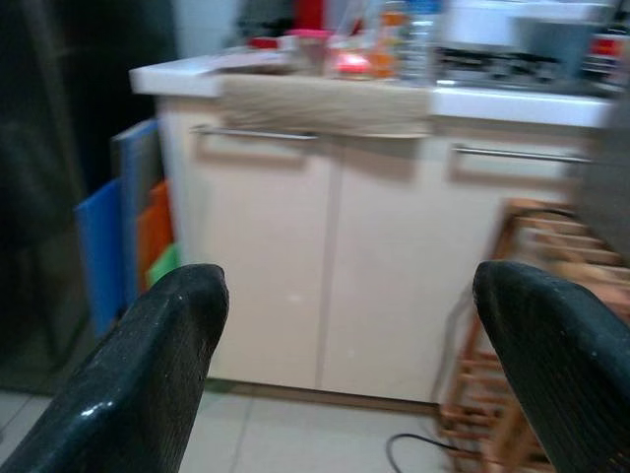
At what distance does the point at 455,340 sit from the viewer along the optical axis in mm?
844

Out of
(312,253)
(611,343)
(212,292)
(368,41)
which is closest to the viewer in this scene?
(611,343)

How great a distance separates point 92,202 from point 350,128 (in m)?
0.412

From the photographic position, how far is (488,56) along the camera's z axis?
86.6 cm

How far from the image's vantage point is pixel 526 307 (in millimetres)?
80

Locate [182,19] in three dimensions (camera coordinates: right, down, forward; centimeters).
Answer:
(-35.8, -57.7, 103.2)

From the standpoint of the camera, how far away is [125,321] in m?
0.069

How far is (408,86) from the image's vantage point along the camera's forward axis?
61.0cm

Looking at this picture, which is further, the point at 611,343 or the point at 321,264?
the point at 321,264

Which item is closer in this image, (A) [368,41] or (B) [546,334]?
(B) [546,334]

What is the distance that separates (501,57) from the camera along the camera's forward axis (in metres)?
0.871

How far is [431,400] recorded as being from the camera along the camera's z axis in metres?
0.935

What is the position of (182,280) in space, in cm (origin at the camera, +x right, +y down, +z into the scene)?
(-2.8, 0.8, 8.3)

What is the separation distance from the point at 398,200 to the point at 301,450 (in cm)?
60.9

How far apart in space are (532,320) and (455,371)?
88.9 cm

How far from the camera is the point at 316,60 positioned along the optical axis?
0.651 m

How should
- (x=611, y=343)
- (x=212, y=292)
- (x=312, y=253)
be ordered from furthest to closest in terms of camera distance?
(x=312, y=253), (x=212, y=292), (x=611, y=343)

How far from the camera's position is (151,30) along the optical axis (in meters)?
0.886

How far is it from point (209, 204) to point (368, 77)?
36.2cm

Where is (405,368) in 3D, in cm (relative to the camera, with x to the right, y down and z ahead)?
(19.0, 28.4, 89.3)

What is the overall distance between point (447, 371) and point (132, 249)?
696mm

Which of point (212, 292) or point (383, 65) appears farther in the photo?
point (383, 65)

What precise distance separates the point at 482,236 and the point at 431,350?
28.7cm
